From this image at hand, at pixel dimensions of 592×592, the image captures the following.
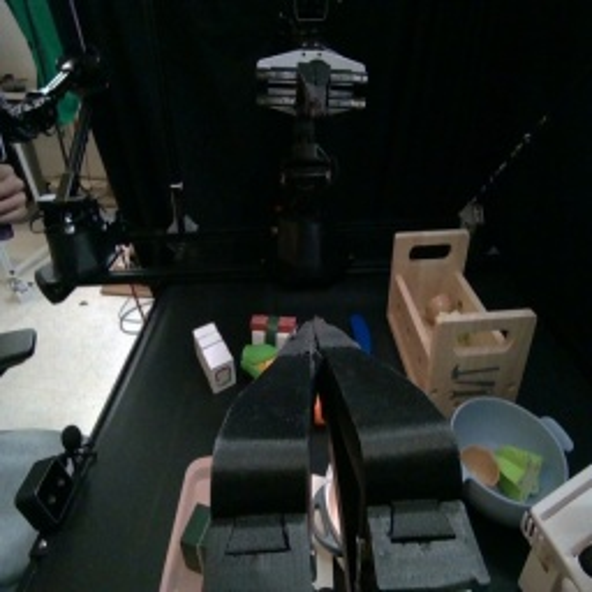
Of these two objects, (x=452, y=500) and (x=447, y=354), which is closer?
(x=452, y=500)

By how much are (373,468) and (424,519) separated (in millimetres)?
12

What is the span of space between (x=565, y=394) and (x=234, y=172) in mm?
735

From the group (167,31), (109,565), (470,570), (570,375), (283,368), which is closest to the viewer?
(470,570)

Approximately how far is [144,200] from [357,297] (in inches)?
20.80

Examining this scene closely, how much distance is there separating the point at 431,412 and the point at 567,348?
29.12 inches

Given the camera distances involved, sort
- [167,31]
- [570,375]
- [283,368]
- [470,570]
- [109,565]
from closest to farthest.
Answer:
[470,570], [283,368], [109,565], [570,375], [167,31]

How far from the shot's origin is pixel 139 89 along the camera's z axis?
0.80 meters

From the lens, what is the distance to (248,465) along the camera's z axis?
0.235 ft

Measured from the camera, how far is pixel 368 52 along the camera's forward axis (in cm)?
80.1

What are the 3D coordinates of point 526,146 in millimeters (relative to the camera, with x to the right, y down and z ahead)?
(488, -239, 762)

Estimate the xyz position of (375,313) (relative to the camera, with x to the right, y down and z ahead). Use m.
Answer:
(0.167, 0.025, 0.757)

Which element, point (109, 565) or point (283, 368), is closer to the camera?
point (283, 368)

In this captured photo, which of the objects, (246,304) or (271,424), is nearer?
(271,424)

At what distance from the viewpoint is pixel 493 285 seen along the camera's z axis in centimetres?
82.1

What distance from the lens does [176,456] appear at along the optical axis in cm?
51.0

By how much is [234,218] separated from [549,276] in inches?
27.49

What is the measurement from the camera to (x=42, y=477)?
418 millimetres

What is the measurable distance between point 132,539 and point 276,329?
1.023 ft

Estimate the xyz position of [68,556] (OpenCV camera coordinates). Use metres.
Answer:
(-0.260, 0.222, 0.411)

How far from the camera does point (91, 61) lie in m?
0.71

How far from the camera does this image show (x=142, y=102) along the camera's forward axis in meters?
0.81

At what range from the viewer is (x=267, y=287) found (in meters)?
0.86
